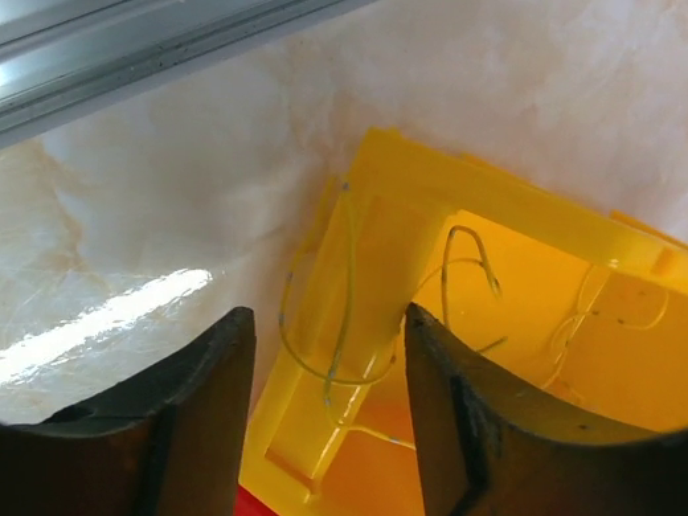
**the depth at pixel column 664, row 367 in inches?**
8.8 inches

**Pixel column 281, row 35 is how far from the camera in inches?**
5.4 inches

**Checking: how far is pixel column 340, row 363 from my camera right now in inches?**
5.8 inches

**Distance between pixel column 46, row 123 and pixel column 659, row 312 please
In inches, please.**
9.4 inches

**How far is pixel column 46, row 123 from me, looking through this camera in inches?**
4.9 inches

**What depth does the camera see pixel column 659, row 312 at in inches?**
8.9 inches

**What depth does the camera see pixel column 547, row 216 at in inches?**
4.7 inches

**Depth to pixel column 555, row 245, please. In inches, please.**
4.7 inches

